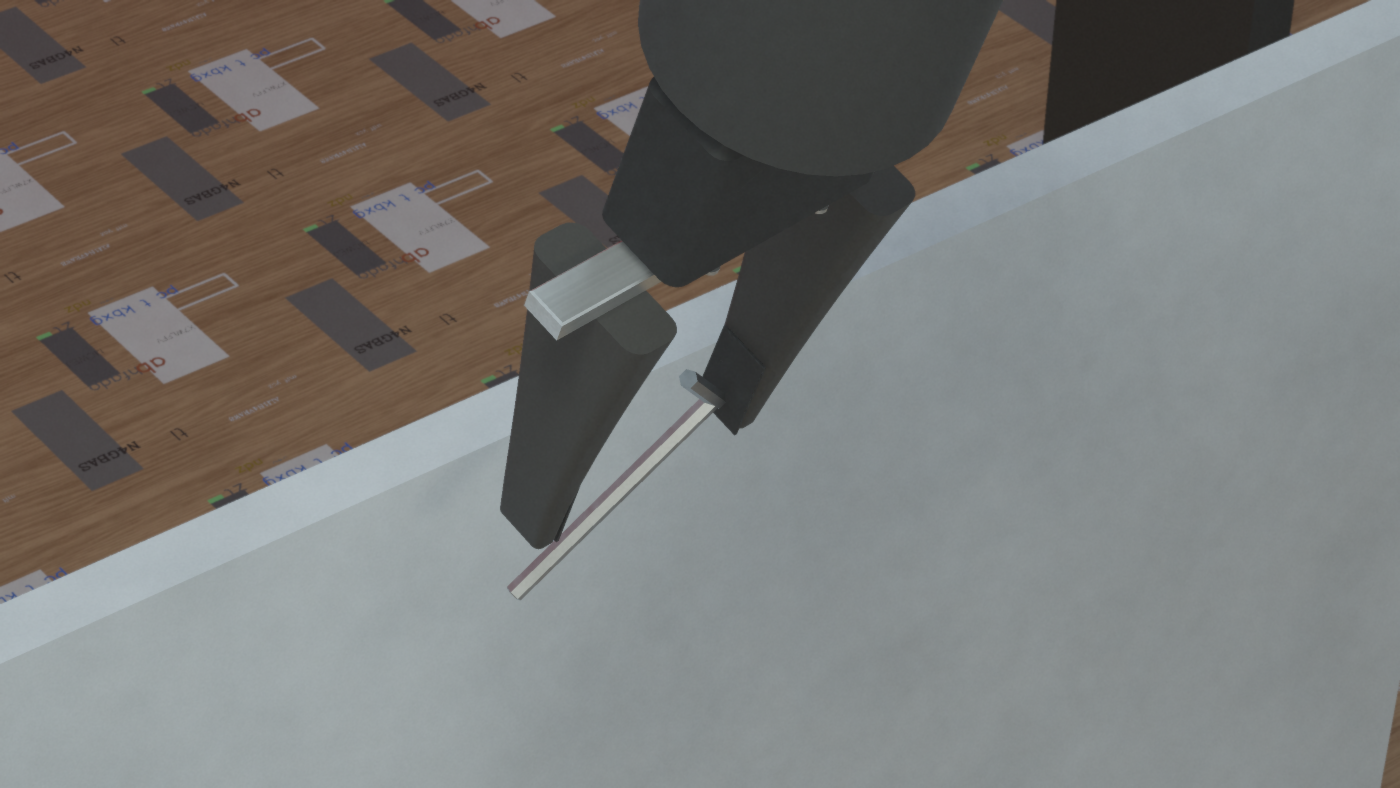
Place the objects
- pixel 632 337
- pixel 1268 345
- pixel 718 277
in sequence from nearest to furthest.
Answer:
pixel 632 337 → pixel 1268 345 → pixel 718 277

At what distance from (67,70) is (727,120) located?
215.1cm

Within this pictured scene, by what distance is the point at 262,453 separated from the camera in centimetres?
256.5

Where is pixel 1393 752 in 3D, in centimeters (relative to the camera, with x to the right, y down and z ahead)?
(41.2, 21.3, 236.9)

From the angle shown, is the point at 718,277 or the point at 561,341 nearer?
the point at 561,341

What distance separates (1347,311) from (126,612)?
0.48m

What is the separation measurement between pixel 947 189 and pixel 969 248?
2.2 centimetres

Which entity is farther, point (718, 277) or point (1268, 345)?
point (718, 277)

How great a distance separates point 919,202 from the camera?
46.48 inches

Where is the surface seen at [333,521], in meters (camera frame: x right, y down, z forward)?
(-0.098, 0.034, 1.061)

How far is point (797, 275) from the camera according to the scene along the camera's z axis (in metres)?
0.93

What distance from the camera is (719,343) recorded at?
0.97 metres

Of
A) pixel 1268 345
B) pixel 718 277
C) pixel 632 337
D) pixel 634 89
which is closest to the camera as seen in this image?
pixel 632 337

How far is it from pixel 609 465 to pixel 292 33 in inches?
73.99

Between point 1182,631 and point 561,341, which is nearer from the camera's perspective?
point 561,341

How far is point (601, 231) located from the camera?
9.084 feet

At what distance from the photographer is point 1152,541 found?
1.32m

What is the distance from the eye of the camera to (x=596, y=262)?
867 millimetres

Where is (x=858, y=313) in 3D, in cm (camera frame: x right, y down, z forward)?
(4.6, -2.3, 115.8)

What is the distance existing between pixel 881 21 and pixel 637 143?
80 mm

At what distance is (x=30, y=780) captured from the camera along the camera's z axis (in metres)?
1.04

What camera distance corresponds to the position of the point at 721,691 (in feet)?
3.97

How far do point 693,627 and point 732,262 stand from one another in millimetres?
1567
